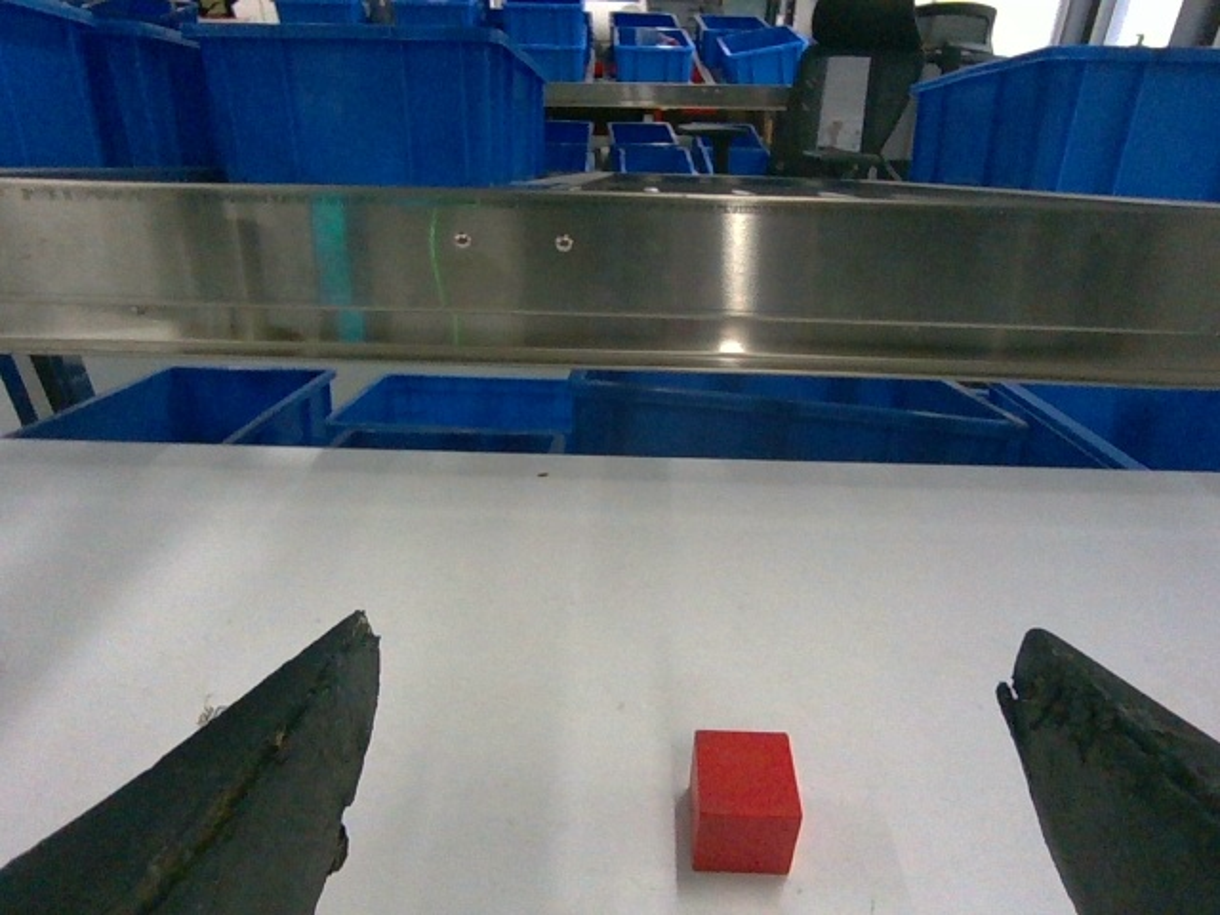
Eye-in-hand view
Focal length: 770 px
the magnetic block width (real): 38 mm
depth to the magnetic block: 261 mm
